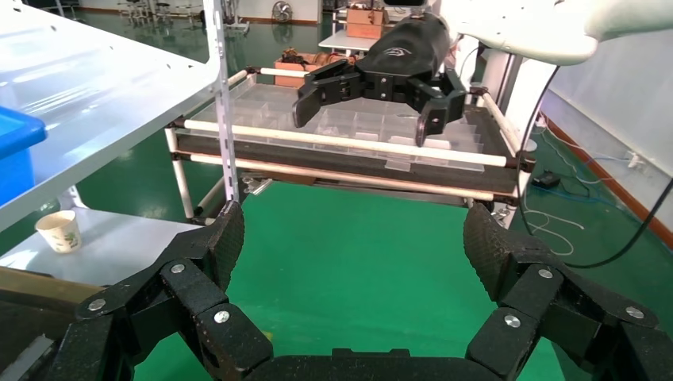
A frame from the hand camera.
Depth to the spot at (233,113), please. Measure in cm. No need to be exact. From the viewpoint of this photo, the spot at (233,113) is 121 cm away.
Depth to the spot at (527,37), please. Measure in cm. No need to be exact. From the viewpoint of this photo, the spot at (527,37) is 53 cm away.
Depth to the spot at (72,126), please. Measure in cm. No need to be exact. From the viewpoint of this photo, the spot at (72,126) is 43 cm away.
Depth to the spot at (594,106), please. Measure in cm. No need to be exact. From the viewpoint of this photo, the spot at (594,106) is 274 cm away.
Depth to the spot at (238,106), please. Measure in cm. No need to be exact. From the viewpoint of this photo, the spot at (238,106) is 126 cm away.
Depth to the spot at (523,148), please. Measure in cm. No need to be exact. From the viewpoint of this photo, the spot at (523,148) is 98 cm away.
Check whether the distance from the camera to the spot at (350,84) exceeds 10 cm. Yes
